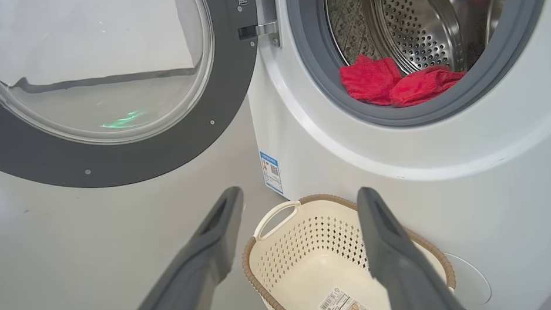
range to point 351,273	532 mm
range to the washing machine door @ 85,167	395 mm
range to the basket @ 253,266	471 mm
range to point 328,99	467 mm
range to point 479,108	301 mm
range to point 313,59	458 mm
